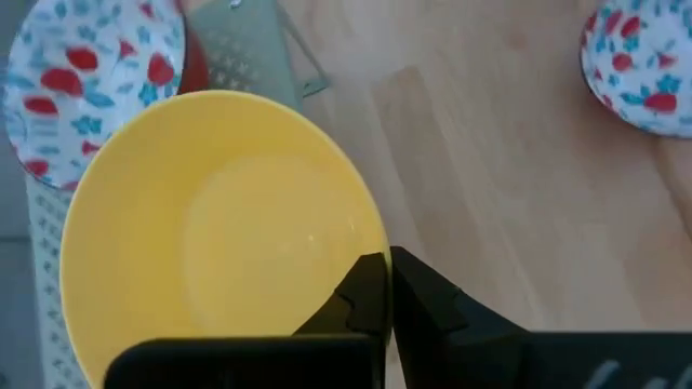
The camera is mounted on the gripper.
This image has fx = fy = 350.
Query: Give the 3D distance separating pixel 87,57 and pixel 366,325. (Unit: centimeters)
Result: Approximately 25.1 cm.
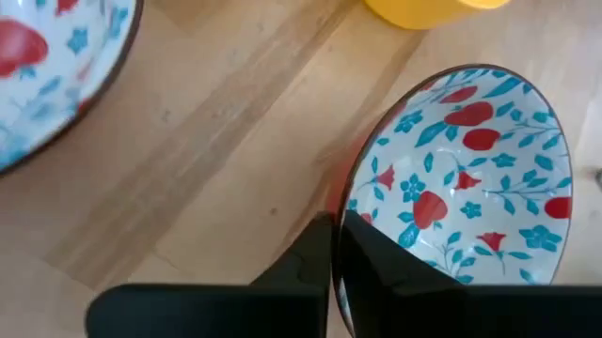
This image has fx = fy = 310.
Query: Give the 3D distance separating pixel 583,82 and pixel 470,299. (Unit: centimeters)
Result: Approximately 38.5 cm.
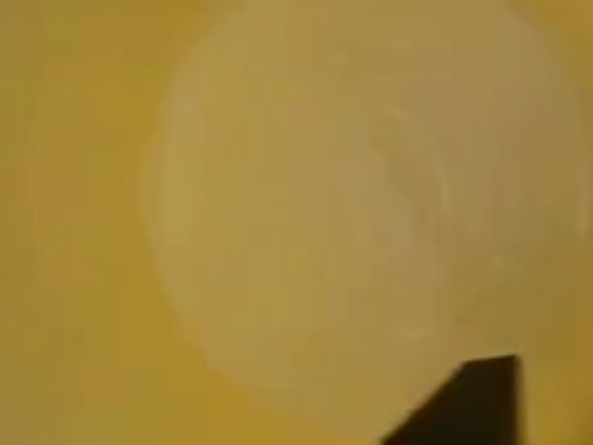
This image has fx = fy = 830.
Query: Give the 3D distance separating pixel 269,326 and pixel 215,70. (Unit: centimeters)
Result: Approximately 4.4 cm.
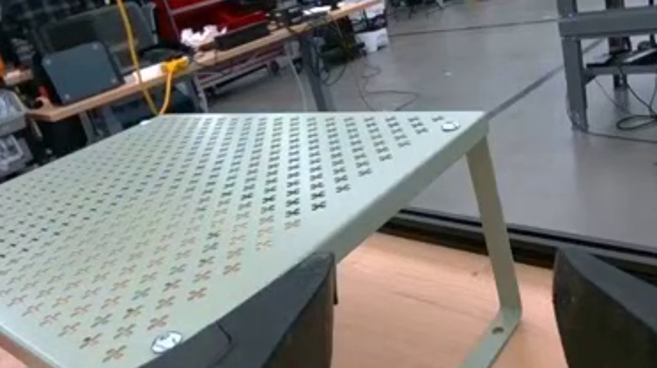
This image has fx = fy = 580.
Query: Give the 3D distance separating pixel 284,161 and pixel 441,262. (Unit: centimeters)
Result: Approximately 17.8 cm.
